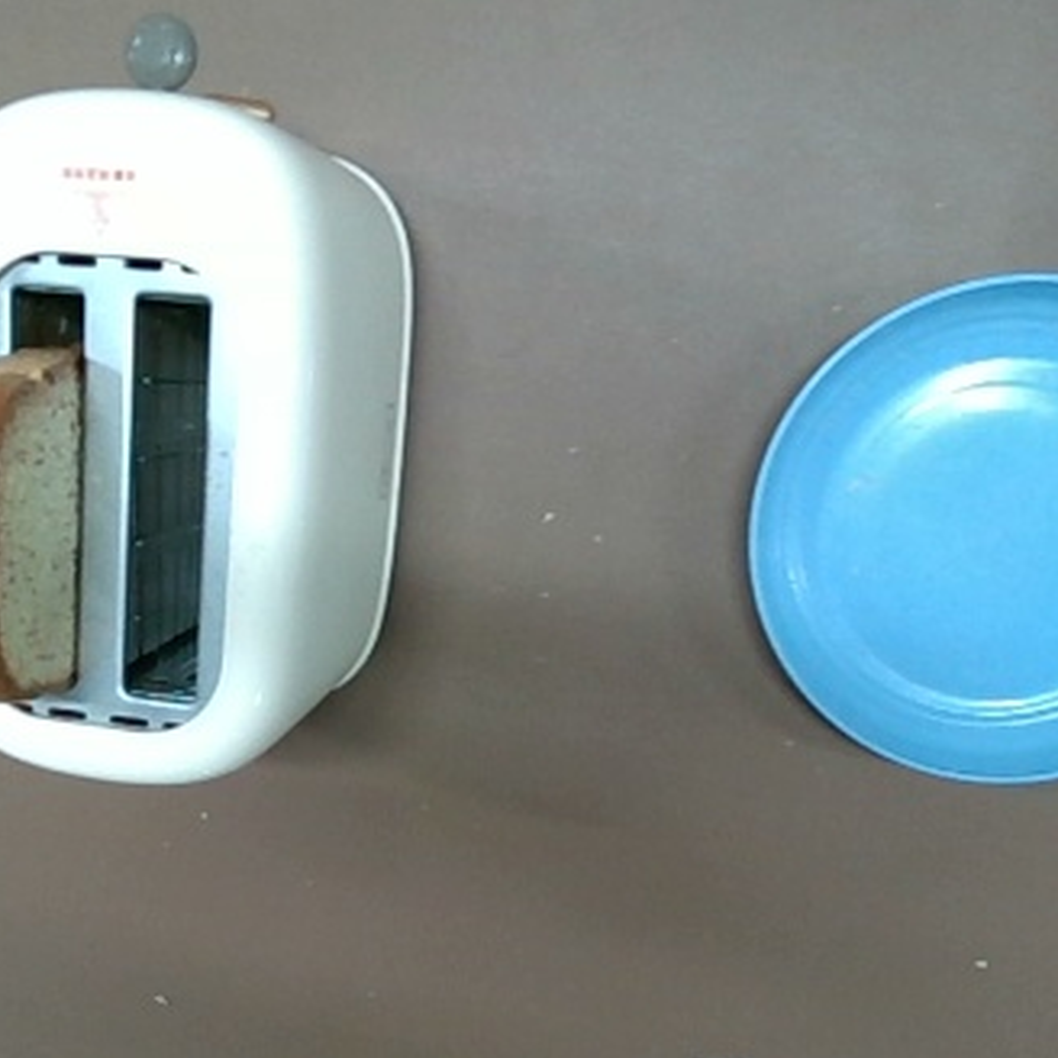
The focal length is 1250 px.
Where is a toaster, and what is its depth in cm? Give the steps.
Location: (204, 272)
Edge pixels: (105, 779), (190, 97)
Size in the image = sqrt((190 - 105)**2 + (779 - 97)**2) = 687 px
Actual size ~ 21.6 cm
Depth = focal length * actual size / size in the image = 1250 * 21.6 / 687 = 39.3 cm
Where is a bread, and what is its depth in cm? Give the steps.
Location: (11, 417)
Edge pixels: (4, 359), (4, 698)
Size in the image = 698 - 359 = 339 px
Actual size ~ 9.8 cm
Depth = focal length * actual size / size in the image = 1250 * 9.8 / 339 = 36.1 cm
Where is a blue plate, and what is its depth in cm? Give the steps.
Location: (1027, 491)
Edge pixels: (1024, 275), (1024, 778)
Size in the image = 778 - 275 = 503 px
Actual size ~ 19.7 cm
Depth = focal length * actual size / size in the image = 1250 * 19.7 / 503 = 49.0 cm
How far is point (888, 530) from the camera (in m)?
0.501
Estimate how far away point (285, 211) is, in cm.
37.4
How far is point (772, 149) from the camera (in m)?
0.489
